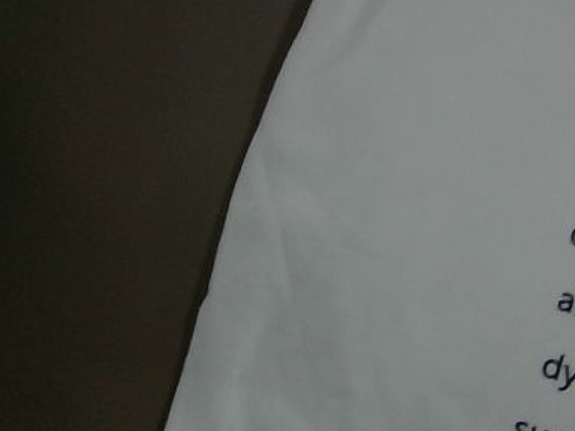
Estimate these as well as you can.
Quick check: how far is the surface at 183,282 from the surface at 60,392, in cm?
Around 4.4 centimeters.
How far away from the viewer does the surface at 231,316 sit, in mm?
Around 194 millimeters.
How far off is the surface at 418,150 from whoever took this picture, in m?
Around 0.204 meters.
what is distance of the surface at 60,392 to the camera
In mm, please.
Around 188 millimeters.
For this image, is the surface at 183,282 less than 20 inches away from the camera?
Yep.
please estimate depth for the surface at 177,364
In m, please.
Around 0.191 meters.
